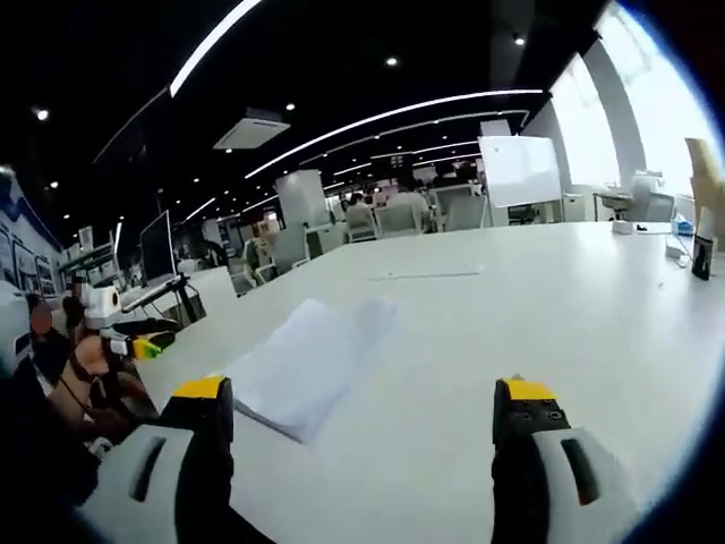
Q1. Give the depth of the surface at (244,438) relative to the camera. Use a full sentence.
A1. The surface at (244,438) appears at a camera distance of 19.7 centimetres.

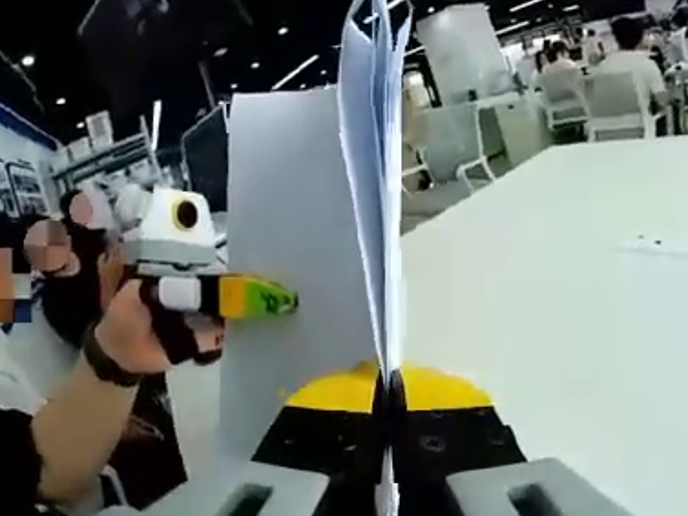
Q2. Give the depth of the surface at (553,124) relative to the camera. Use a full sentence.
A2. The surface at (553,124) appears at a camera distance of 303.4 centimetres.

